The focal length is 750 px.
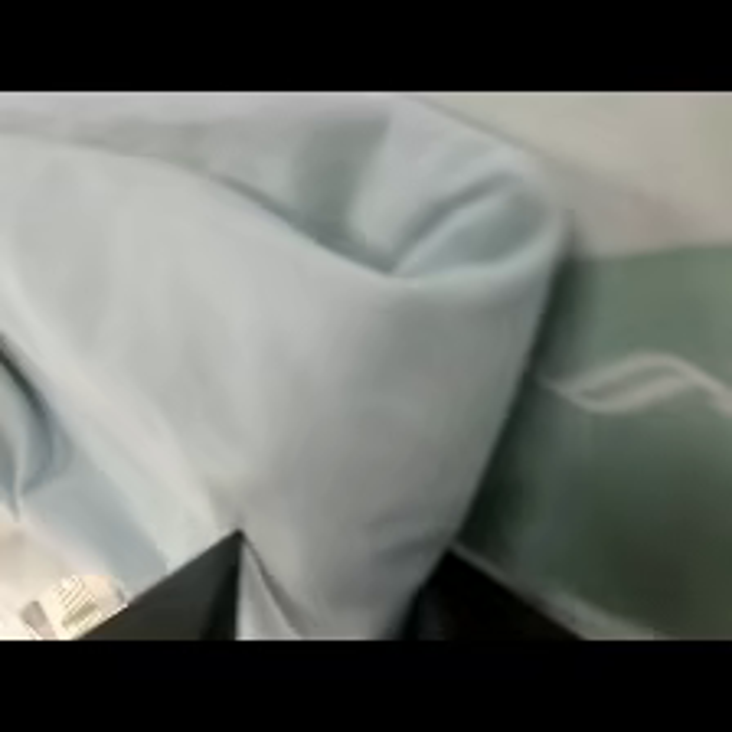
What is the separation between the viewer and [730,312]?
3.85 inches

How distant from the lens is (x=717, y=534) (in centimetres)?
11.4

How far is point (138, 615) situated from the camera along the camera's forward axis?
0.14 metres

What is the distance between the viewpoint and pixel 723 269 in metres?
0.10

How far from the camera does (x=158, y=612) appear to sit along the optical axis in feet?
0.46

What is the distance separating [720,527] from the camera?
4.46 inches
